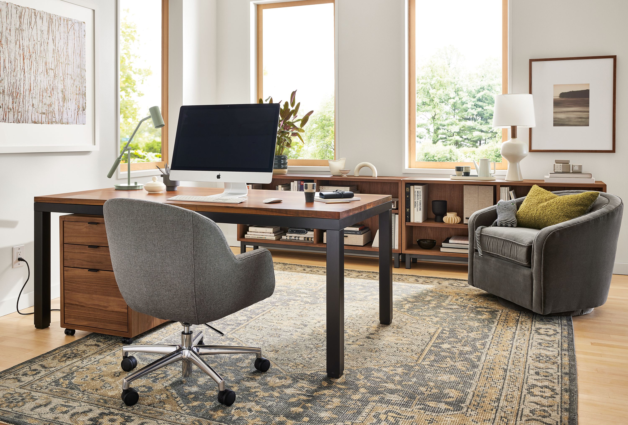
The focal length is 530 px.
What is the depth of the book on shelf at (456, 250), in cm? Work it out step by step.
Endpoints: (440, 249), (468, 251)
Real size ≈ 24.4 cm
Apparent size = √((468 − 440)² + (251 − 249)²) = 28 px
Depth = focal length × real size ÷ apparent size = 530 × 24.4 ÷ 28 = 461.9 cm
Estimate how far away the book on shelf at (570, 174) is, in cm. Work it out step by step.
Endpoints: (548, 174), (591, 175)
Real size ≈ 34.1 cm
Apparent size = √((591 − 548)² + (175 − 174)²) = 43 px
Depth = focal length × real size ÷ apparent size = 530 × 34.1 ÷ 43 = 420.3 cm
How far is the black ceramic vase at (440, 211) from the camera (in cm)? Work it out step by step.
Endpoints: (439, 200), (439, 222)
Real size ≈ 19.3 cm
Apparent size = 222 − 200 = 22 px
Depth = focal length × real size ÷ apparent size = 530 × 19.3 ÷ 22 = 465.0 cm
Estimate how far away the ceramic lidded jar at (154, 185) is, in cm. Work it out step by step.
Endpoints: (152, 176), (165, 189)
Real size ≈ 10.9 cm
Apparent size = √((165 − 152)² + (189 − 176)²) = 18 px
Depth = focal length × real size ÷ apparent size = 530 × 10.9 ÷ 18 = 320.9 cm
